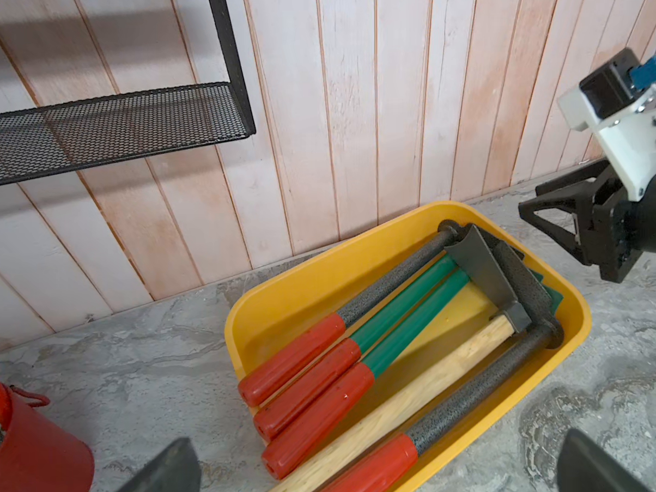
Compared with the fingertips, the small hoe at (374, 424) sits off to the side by 0.1 inches to the left.
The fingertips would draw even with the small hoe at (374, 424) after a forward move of 5.5 inches.
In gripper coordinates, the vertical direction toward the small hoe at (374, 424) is down.
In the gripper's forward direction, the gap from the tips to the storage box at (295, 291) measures 11.7 inches.
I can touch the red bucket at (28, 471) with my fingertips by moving 10.5 inches to the left, 7.3 inches down and 4.4 inches forward.
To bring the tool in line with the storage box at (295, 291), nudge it left.
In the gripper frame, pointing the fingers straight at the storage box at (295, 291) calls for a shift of 3.8 inches to the left and 6.1 inches down.
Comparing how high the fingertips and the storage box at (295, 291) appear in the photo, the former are lower.
